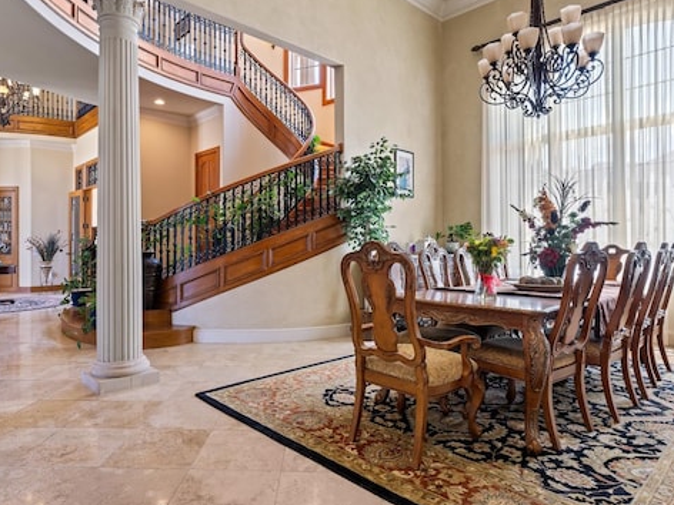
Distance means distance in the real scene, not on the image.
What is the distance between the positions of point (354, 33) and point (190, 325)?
4.24 metres

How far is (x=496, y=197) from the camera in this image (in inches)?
249

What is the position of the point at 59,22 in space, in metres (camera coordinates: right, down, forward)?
(-3.15, -2.61, 4.74)

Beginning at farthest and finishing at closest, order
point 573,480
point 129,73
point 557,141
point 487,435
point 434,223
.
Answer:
point 434,223, point 557,141, point 129,73, point 487,435, point 573,480

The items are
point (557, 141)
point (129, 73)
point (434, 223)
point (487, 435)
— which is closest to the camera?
point (487, 435)

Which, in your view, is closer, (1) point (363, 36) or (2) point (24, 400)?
(2) point (24, 400)

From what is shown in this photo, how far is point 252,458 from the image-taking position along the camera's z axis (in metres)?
2.25

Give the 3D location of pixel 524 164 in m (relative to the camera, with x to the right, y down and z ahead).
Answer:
(2.47, -1.16, 6.02)

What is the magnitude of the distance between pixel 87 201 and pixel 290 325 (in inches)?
268

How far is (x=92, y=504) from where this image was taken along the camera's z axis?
1.80 m

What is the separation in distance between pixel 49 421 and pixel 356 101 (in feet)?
15.6

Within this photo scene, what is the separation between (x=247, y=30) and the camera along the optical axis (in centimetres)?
471

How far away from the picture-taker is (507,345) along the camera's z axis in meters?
2.72

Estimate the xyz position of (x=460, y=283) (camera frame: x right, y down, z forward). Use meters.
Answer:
(1.13, 0.28, 4.18)

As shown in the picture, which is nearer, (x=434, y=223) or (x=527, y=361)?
(x=527, y=361)

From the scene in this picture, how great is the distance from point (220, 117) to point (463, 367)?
6.81 meters

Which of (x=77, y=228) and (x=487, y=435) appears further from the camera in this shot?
(x=77, y=228)

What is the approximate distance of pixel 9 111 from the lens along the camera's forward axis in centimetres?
824

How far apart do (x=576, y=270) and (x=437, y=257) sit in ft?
5.31

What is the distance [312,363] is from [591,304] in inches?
95.4

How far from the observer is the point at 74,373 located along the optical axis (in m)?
3.65

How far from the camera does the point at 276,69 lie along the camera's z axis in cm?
956

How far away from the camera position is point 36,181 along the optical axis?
9948mm
